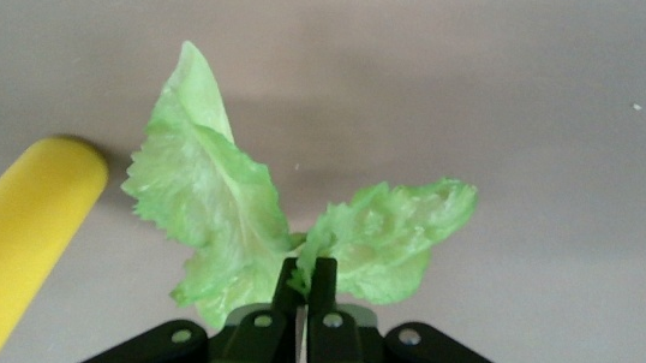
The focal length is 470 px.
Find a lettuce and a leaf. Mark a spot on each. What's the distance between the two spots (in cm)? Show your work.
Lettuce: at (193, 184), depth ≈ 15.3 cm
Leaf: at (381, 236), depth ≈ 16.0 cm
Offset in the image plane ≈ 6.5 cm
Depth offset = 16.0 − 15.3 = 0.7 cm
Straight-line distance = √(offset in the image plane² + depth offset²) = √(6.5² + 0.7²) = 6.5 cm
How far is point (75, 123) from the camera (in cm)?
25.5
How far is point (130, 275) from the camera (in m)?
0.315
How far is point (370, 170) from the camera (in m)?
0.279
